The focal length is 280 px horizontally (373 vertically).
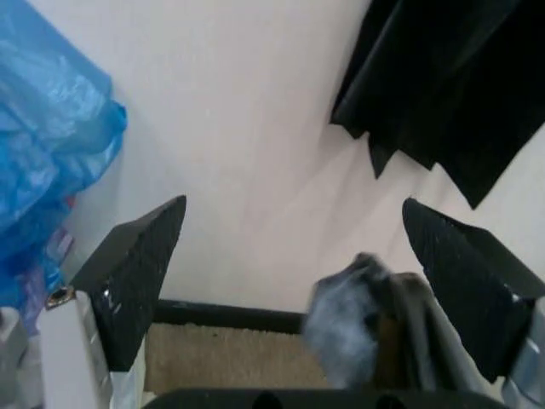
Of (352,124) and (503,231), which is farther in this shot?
(503,231)

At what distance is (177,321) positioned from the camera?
0.591 meters

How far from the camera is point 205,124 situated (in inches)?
15.78

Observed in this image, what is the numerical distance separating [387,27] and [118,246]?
0.322 m

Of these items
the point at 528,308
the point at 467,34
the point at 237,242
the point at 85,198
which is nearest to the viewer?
the point at 528,308

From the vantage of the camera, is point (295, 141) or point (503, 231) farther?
point (503, 231)

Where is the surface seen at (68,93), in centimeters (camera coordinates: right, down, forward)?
(-23.3, -9.6, 31.4)

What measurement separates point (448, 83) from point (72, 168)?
49.6 centimetres

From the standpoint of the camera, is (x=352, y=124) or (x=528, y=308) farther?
(x=352, y=124)

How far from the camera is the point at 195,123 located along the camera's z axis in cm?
39.9

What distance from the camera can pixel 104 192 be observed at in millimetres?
433

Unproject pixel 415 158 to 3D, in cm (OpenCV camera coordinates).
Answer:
(24.0, -5.9, 45.7)

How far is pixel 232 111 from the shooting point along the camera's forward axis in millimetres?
395

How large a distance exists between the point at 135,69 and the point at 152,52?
30 mm

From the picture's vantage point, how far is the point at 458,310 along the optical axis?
9.1 cm

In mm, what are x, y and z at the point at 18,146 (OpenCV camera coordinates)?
(-246, -42, 265)

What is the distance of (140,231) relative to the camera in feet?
0.304

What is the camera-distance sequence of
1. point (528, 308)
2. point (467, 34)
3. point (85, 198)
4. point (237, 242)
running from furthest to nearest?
point (237, 242) > point (85, 198) > point (467, 34) > point (528, 308)

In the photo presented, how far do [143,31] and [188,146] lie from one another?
12.7 cm

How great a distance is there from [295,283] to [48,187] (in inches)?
17.54

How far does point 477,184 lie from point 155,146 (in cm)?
46.8

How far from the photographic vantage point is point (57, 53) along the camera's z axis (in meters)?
0.312

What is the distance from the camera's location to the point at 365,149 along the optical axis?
0.454 meters
